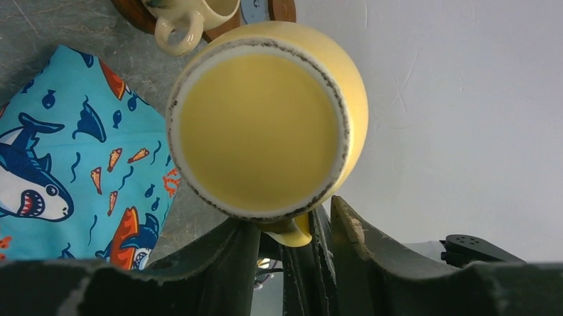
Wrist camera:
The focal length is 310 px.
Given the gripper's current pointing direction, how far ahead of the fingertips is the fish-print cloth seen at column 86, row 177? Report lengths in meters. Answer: Approx. 0.075 meters.
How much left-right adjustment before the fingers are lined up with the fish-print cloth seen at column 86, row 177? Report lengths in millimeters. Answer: 178 millimeters to the left.
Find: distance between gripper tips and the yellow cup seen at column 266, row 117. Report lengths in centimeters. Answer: Approx. 7.4 centimeters.
